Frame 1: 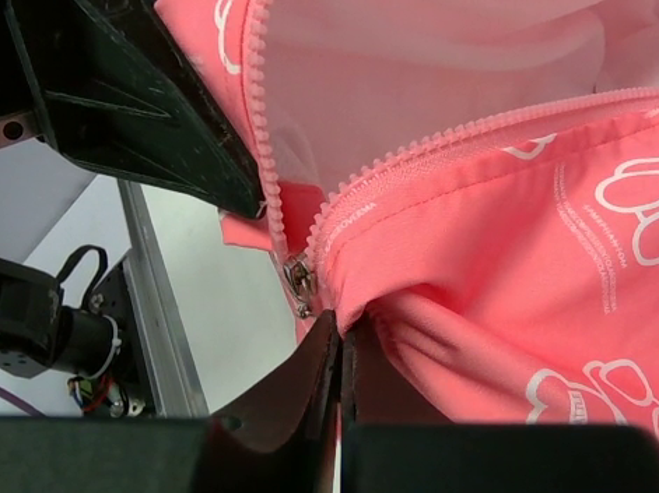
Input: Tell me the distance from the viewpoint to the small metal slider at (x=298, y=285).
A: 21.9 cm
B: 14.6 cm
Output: B
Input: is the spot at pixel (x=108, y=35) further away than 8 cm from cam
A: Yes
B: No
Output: A
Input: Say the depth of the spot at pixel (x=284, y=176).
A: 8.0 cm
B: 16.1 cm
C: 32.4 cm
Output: B
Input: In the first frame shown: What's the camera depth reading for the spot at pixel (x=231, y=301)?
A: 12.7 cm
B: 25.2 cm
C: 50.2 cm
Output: C
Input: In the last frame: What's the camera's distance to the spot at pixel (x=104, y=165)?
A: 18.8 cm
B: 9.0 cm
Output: A
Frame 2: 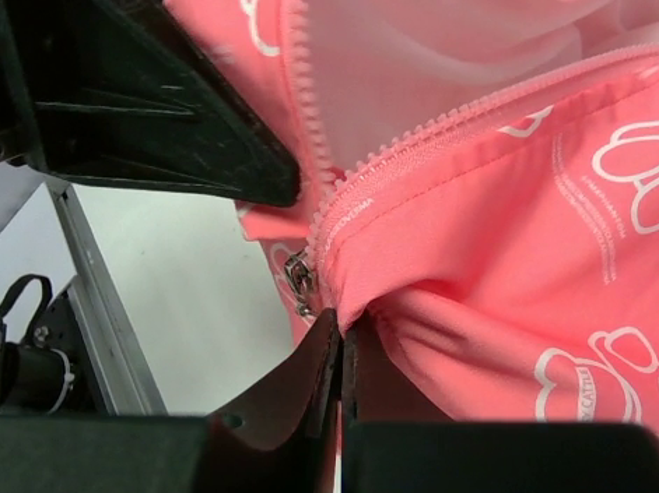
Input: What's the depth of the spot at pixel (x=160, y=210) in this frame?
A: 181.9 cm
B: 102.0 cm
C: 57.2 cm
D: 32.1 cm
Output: C
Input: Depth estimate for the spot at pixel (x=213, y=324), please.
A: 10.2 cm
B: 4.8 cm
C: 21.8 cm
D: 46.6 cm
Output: D
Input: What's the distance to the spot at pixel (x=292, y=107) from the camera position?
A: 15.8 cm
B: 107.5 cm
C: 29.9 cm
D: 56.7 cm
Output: A
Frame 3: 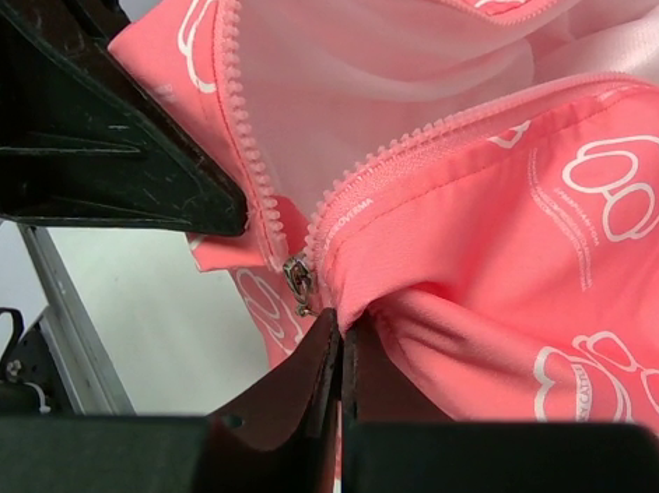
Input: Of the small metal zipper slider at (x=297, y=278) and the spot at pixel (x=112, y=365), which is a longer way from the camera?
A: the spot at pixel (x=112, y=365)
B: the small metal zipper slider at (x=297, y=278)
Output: A
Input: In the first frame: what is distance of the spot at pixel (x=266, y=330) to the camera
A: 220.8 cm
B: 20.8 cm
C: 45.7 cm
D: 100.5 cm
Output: C
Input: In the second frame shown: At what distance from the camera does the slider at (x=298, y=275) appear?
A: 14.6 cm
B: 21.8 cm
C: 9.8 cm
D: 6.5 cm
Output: A
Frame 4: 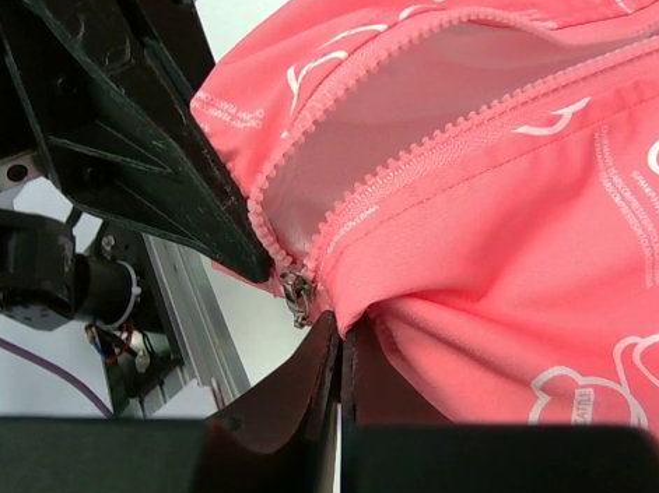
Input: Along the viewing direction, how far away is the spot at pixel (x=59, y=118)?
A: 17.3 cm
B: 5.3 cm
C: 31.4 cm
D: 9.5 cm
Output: A
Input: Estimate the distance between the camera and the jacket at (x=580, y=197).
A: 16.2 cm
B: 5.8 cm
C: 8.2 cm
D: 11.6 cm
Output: A
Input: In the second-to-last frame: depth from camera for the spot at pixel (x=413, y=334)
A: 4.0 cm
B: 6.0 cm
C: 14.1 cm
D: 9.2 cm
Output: C
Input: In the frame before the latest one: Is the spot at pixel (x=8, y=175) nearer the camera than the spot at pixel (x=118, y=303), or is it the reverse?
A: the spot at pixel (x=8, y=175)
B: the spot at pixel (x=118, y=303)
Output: A
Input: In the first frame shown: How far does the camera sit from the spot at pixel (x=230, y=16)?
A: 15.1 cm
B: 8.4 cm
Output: A
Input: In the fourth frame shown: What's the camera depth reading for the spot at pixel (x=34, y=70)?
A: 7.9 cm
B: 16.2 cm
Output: B
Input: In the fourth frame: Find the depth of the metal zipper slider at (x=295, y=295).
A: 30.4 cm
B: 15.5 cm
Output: B
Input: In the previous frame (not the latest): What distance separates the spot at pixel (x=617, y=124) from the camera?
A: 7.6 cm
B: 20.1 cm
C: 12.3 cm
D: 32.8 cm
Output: B
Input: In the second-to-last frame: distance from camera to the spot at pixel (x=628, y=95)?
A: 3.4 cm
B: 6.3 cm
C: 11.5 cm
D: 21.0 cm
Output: D
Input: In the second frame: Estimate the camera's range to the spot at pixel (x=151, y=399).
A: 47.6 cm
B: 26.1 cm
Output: A
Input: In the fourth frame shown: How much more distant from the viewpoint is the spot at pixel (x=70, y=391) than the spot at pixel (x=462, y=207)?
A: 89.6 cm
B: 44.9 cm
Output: B
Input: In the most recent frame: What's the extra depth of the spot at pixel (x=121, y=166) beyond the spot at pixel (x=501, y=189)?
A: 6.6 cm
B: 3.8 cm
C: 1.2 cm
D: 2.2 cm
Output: B
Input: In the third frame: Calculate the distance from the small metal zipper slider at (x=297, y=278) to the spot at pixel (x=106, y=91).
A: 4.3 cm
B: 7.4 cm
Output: B
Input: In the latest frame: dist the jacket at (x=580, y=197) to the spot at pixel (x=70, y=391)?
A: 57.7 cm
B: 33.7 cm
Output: A
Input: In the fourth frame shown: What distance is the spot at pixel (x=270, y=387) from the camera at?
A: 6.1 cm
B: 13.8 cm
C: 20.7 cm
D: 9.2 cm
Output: D
